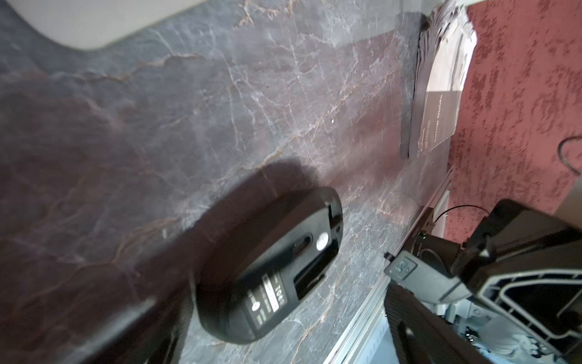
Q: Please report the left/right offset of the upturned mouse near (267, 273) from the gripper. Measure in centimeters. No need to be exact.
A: left by 1 centimeter
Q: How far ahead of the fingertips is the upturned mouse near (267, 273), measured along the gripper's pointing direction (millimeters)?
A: 6 millimeters
